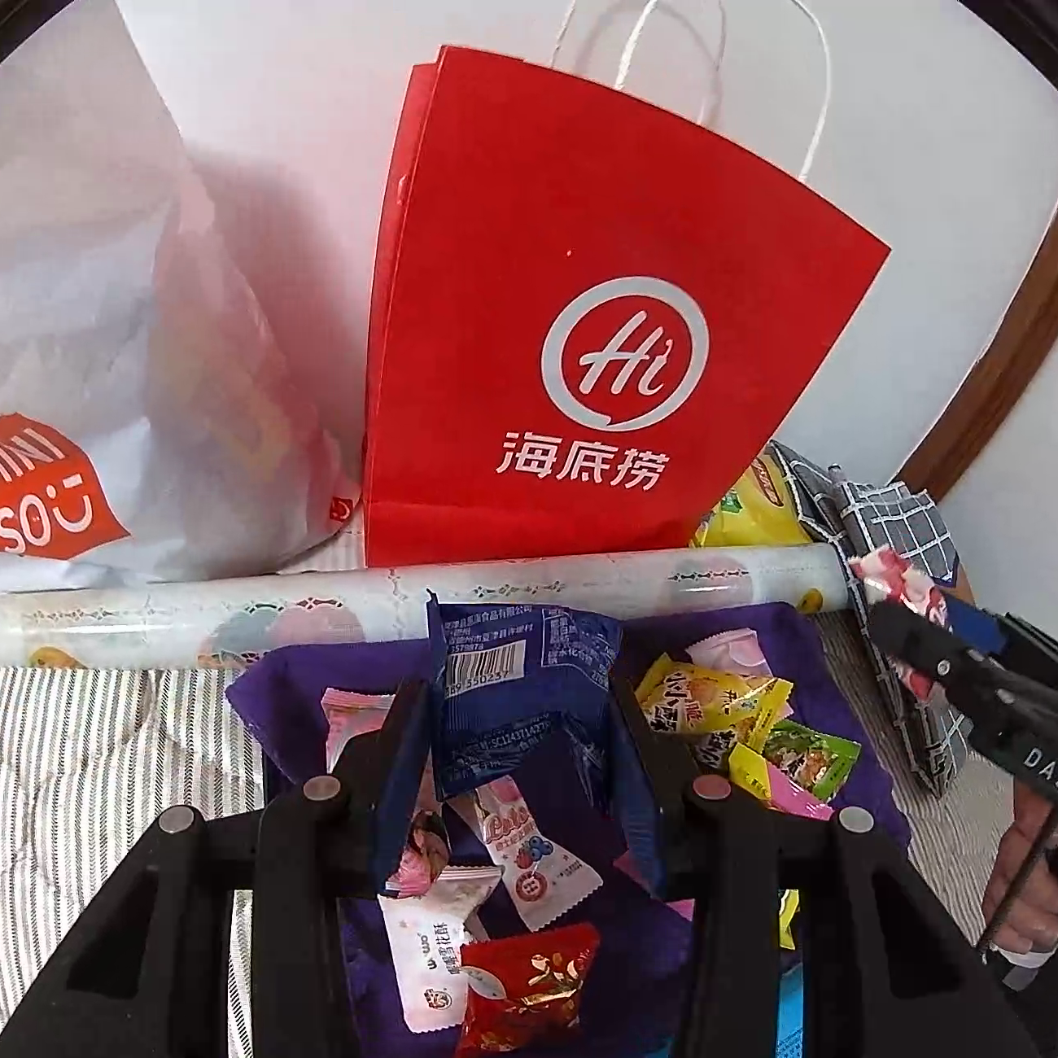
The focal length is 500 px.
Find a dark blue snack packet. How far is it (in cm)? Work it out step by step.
Pixel: (516, 674)
Endpoints: (511, 770), (525, 604)
Span in pixels = √((525 − 511)² + (770 − 604)²) = 167 px
Real span ≈ 4.1 cm
Distance = focal length × real span / span in pixels = 500 × 4.1 / 167 = 12.3 cm
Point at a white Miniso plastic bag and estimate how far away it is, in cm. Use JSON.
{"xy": [146, 369], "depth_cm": 12.9}
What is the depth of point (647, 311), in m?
0.20
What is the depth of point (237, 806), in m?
0.18
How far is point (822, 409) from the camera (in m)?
0.42
